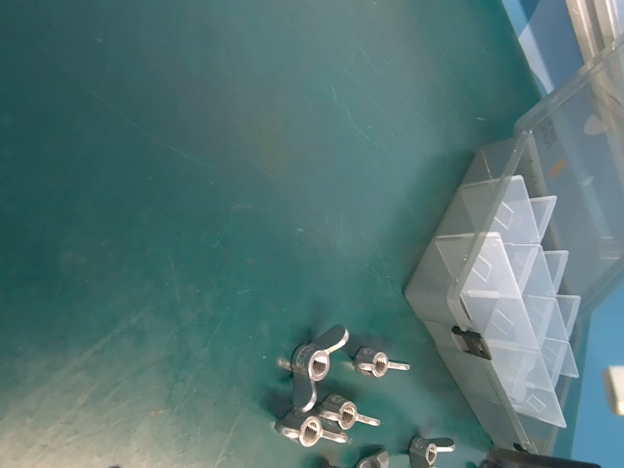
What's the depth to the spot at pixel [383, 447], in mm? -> 273 mm
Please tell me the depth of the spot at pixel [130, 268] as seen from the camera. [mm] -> 157 mm
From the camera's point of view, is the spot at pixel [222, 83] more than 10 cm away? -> yes
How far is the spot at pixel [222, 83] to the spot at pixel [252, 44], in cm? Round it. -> 3 cm
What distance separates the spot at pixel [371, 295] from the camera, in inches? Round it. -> 10 in
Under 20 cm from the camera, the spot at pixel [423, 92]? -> no
